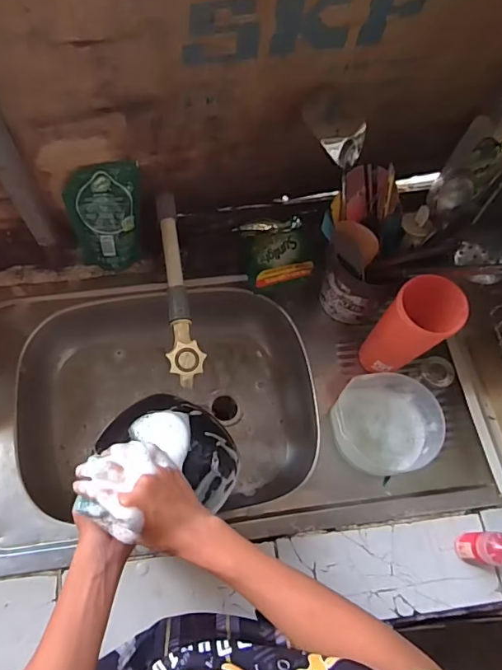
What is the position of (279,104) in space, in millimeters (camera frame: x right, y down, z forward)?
(34, -307, 677)

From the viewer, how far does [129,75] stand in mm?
572

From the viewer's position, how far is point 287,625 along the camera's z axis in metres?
0.406

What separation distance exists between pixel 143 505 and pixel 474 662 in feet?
2.535

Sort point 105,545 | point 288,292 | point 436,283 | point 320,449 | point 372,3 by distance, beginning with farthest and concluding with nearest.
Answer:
1. point 288,292
2. point 320,449
3. point 436,283
4. point 372,3
5. point 105,545

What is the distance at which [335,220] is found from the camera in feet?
2.322

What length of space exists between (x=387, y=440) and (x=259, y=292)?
309mm

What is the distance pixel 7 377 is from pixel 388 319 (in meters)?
0.586

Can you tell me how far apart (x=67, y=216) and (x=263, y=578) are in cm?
61.3

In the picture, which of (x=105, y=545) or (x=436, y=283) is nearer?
(x=105, y=545)

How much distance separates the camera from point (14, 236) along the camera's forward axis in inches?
32.61

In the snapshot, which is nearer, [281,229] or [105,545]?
[105,545]

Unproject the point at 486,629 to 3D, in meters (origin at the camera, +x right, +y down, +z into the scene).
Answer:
(0.431, 0.544, 0.860)

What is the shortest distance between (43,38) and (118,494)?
48.1cm

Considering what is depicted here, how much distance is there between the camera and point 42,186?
703mm

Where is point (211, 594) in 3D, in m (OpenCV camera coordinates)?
(-0.054, 0.357, 0.610)

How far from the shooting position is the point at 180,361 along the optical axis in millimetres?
583

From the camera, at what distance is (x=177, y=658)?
1.241ft

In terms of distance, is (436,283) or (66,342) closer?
(436,283)

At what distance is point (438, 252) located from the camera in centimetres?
68.9

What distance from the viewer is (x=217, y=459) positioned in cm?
54.2

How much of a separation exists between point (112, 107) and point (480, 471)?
0.724m

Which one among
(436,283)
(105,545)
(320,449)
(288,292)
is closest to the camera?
(105,545)
